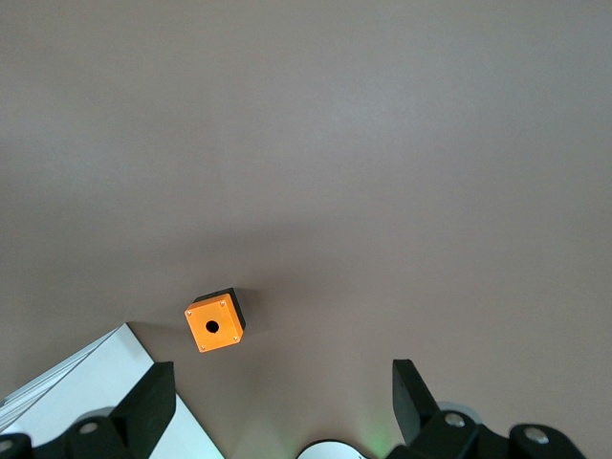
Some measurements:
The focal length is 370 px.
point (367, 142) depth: 61.0 cm
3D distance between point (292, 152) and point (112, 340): 43.9 cm
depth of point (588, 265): 64.3 cm
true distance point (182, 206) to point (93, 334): 30.4 cm
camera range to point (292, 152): 61.6 cm
